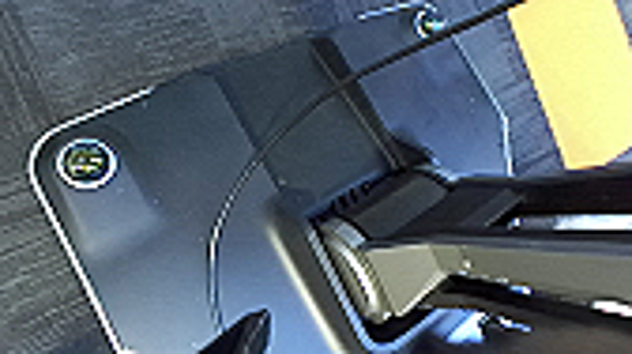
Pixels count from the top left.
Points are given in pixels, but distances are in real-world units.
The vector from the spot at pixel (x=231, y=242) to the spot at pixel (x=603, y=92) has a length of 137 centimetres.
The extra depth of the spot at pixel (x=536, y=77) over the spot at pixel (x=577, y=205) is 82 centimetres.
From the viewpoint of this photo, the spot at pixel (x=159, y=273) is 37 centimetres away.
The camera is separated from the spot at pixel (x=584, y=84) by 112 centimetres.
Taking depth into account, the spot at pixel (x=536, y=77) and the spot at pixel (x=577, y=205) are 103 centimetres apart.
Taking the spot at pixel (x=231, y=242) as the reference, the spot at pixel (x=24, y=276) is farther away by 16 centimetres.
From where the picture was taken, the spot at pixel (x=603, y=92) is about 113 centimetres away.
